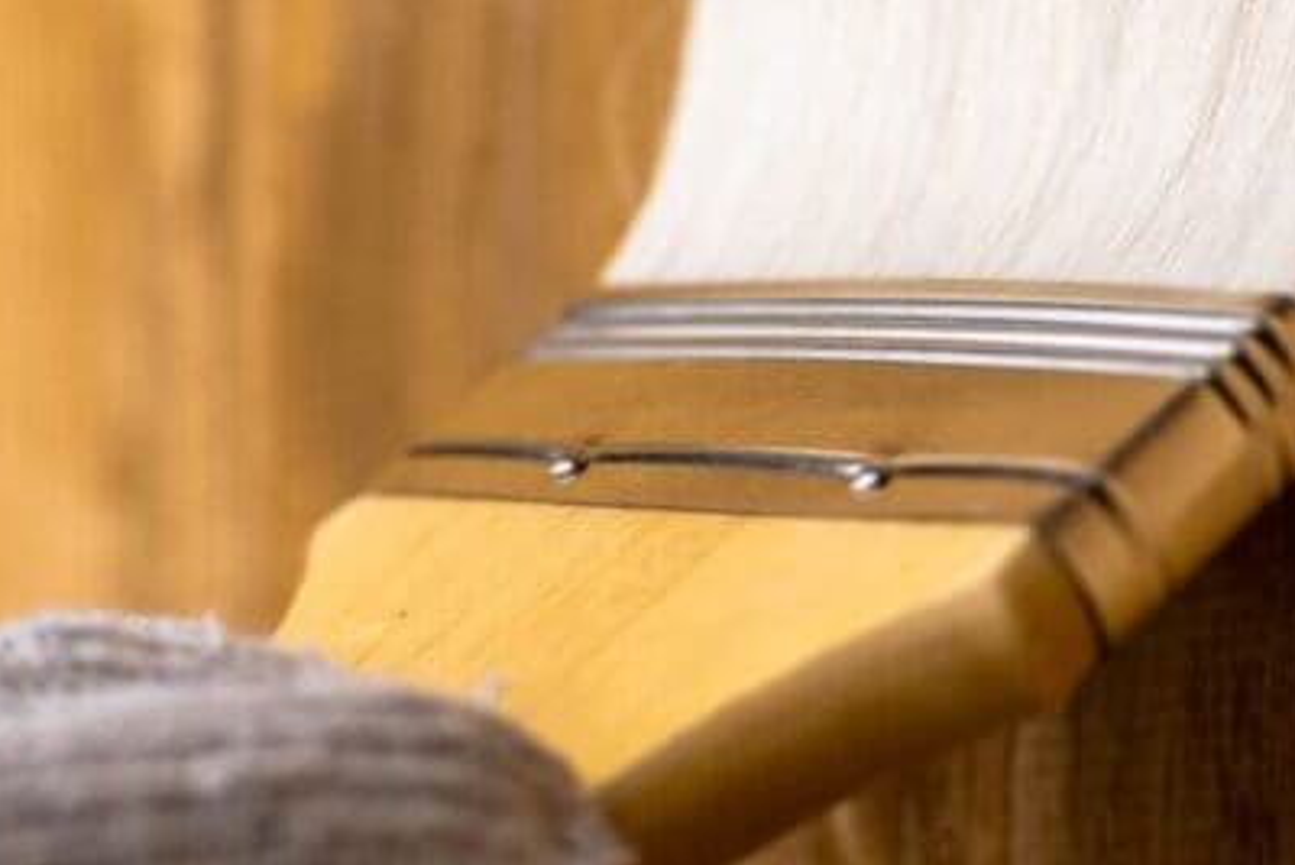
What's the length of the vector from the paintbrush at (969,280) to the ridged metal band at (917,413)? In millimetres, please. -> 19 millimetres
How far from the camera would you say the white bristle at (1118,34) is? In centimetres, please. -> 42.9 centimetres
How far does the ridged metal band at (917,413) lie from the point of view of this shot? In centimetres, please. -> 39.9 centimetres
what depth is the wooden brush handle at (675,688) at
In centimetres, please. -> 38.3 centimetres
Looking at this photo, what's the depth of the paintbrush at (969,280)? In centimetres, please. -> 41.5 centimetres
